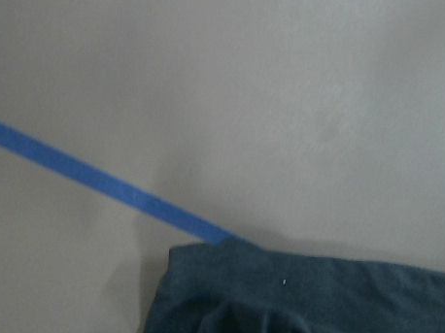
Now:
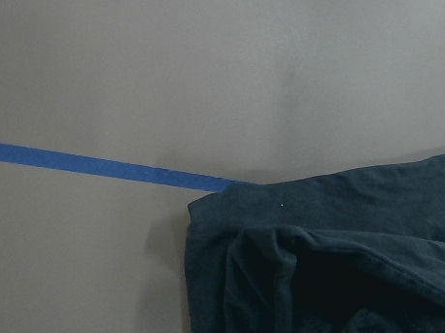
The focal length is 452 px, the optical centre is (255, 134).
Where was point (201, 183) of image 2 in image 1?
[195, 226]
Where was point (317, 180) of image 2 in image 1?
[333, 262]
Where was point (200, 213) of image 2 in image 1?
[181, 263]
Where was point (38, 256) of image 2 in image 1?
out of view
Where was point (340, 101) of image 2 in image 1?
[381, 177]
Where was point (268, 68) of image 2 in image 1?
[309, 116]
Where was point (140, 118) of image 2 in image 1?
[146, 130]
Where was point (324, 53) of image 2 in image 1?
[375, 118]
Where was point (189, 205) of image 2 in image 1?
[172, 250]
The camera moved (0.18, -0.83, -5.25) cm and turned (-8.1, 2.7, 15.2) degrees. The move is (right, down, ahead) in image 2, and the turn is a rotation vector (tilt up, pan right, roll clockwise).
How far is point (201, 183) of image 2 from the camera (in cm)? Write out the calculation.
Same point in image 1: (195, 226)
Lens distortion: small
With the camera's turn undone = (195, 226) rotated by (8.1, -2.7, -15.2) degrees = (192, 177)
Parallax in x = 192 - 201 = -9 px, too small to triangulate
Depth ~ 29.4 cm
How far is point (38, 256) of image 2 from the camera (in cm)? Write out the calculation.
Same point in image 1: out of view, so can't triangulate
Depth ~ 24.8 cm
